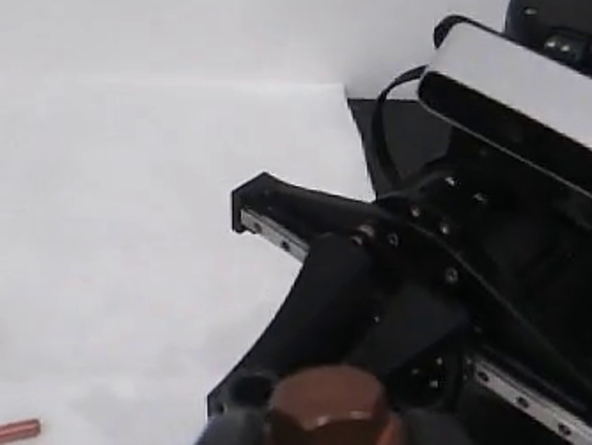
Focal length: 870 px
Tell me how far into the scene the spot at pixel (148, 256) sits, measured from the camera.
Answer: 0.616m.
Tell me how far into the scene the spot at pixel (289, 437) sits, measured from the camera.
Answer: 0.117m.
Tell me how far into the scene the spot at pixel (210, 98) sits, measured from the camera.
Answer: 0.808m.
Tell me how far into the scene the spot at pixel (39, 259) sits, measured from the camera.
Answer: 0.604m.
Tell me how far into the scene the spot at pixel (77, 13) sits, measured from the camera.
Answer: 0.790m.
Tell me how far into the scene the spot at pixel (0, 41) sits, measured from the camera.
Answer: 0.803m.
